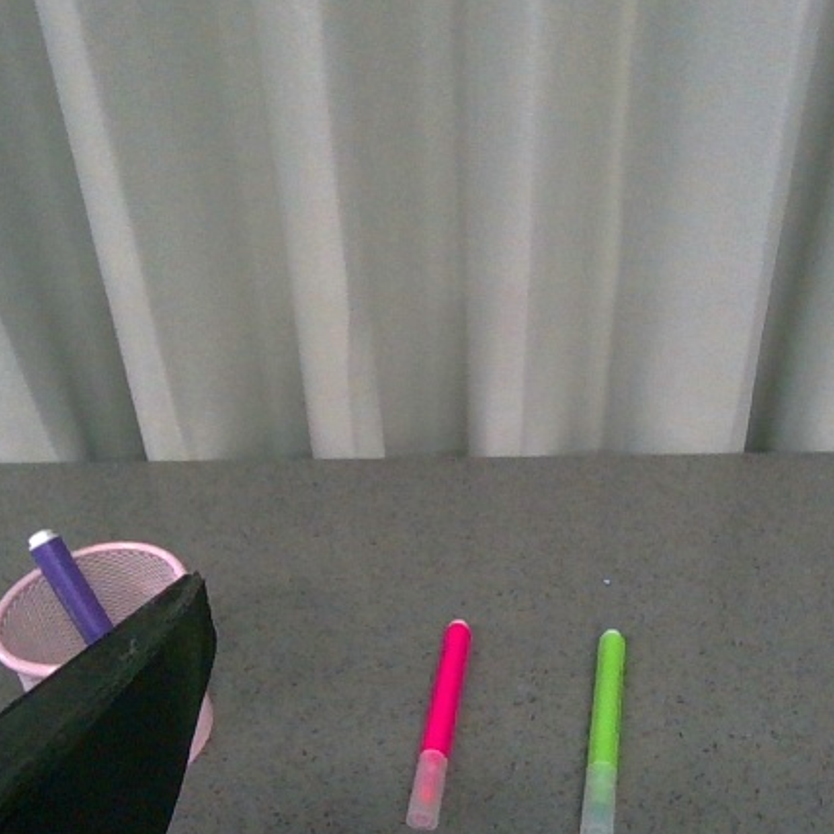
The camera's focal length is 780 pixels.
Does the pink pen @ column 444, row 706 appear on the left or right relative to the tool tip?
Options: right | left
left
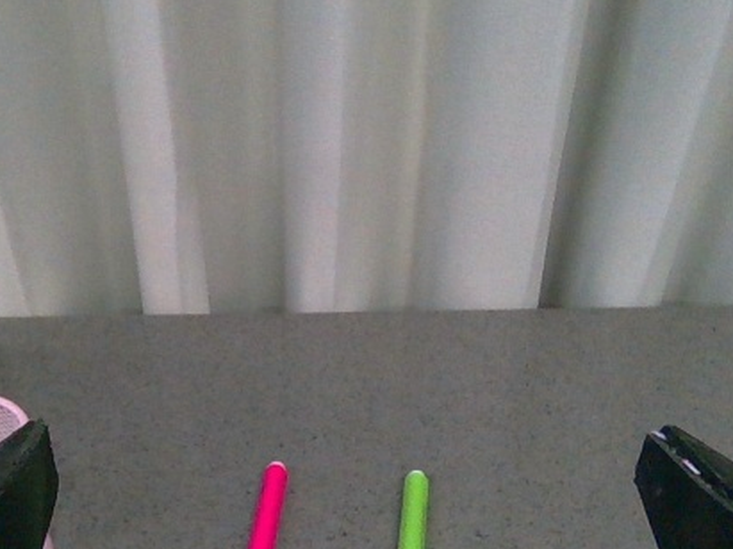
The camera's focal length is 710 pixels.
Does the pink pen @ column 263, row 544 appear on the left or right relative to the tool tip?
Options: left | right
left
